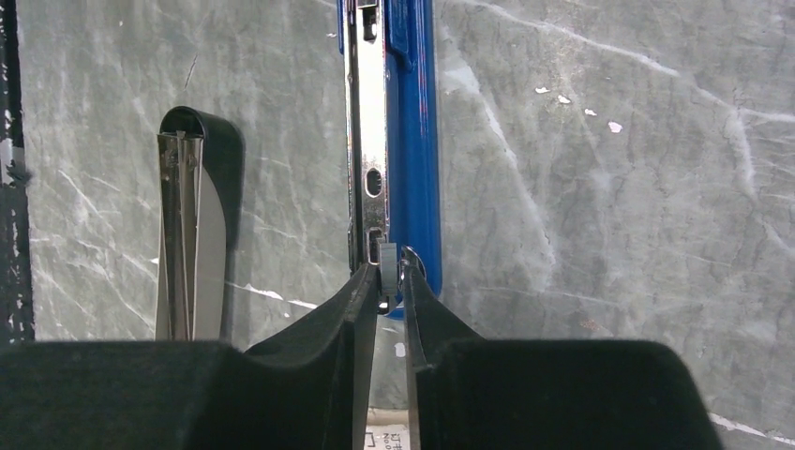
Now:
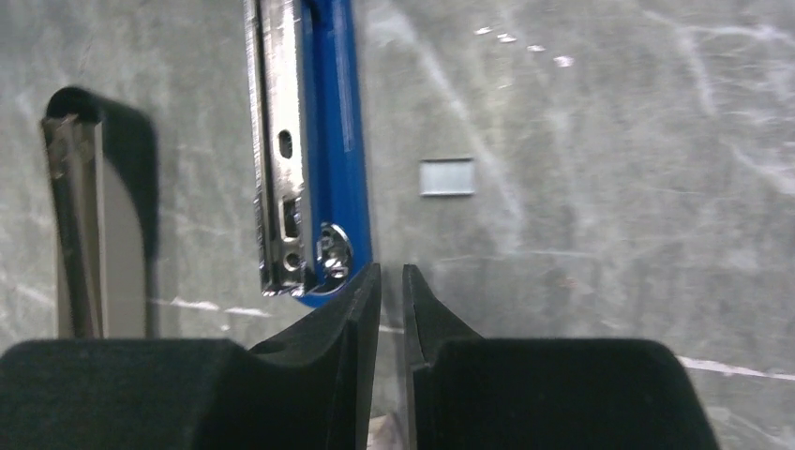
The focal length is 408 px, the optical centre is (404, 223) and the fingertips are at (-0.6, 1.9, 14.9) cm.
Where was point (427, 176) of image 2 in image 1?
[474, 213]
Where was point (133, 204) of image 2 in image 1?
[221, 204]
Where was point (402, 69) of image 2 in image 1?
[463, 116]
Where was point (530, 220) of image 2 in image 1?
[563, 265]
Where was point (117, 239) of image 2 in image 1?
[207, 233]
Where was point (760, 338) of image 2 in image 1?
[766, 403]
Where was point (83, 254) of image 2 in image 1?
[181, 243]
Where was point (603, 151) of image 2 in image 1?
[640, 214]
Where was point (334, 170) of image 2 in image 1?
[409, 201]
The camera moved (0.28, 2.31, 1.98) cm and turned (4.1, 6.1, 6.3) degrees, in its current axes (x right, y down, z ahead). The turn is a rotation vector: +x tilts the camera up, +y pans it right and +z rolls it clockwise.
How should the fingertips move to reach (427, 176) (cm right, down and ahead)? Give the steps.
Match in image 1: (474, 213)
Lens distortion: small
With the camera's turn undone = (474, 213) rotated by (-4.1, -6.1, -6.3) degrees = (430, 237)
Disparity in y = 237 - 176 = 61 px
Pixels from centre = 237 - 223 = 14 px
Depth = (focal length × move down - pixels from centre × move ahead) / disparity = (408 × 2.31 - 14 × 1.98) / 61 = (942.48 - 27.72) / 61 = 914.76 / 61 = 15.0 cm
Right of the camera = (x - centre x) × depth / focal length = (427 - 404) × 15.0 / 408 = 0.8 cm
Down from the camera = (y - centre y) × depth / focal length = (176 - 223) × 15.0 / 408 = -1.7 cm
Offset = (right, down, depth) - fingertips = (0.8, -1.7, 15.0) - (-0.6, 1.9, 14.9) = (1.4, -3.6, 0.1) cm
Between the fingers? no
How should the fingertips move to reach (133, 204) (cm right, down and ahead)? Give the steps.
Match in image 1: (221, 204)
Lens distortion: small
With the camera's turn undone = (221, 204) rotated by (-4.1, -6.1, -6.3) degrees = (166, 257)
Disparity in y = 257 - 204 = 53 px
Pixels from centre = 257 - 223 = 34 px
Depth = (focal length × move down - pixels from centre × move ahead) / disparity = (408 × 2.31 - 34 × 1.98) / 53 = (942.48 - 67.32) / 53 = 875.16 / 53 = 16.5 cm
Right of the camera ≈ -11.1 cm
Down from the camera ≈ -0.7 cm
Offset = (right, down, depth) - fingertips = (-11.1, -0.7, 16.5) - (-0.6, 1.9, 14.9) = (-10.5, -2.6, 1.6) cm
Between the fingers? no
